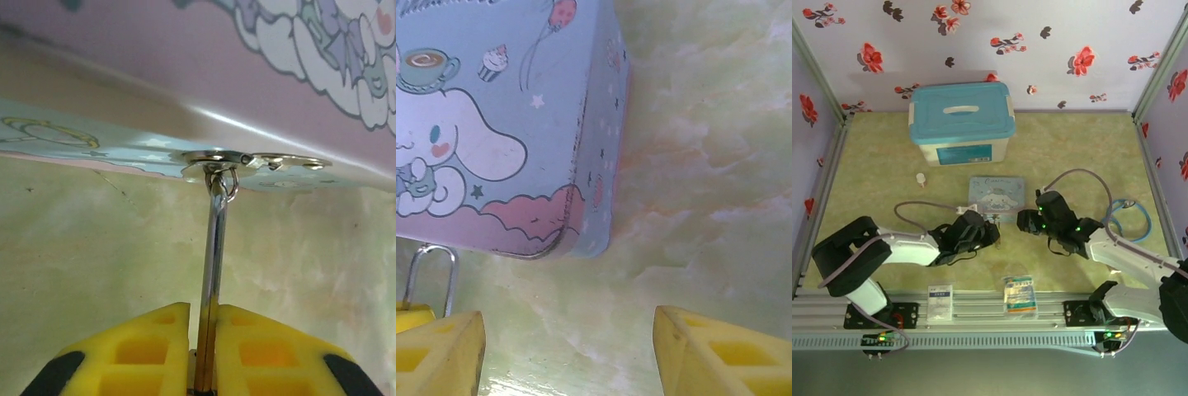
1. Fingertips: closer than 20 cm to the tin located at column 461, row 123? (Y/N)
Y
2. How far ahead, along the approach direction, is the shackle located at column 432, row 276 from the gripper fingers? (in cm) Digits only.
10.4
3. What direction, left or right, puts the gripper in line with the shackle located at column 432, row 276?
left
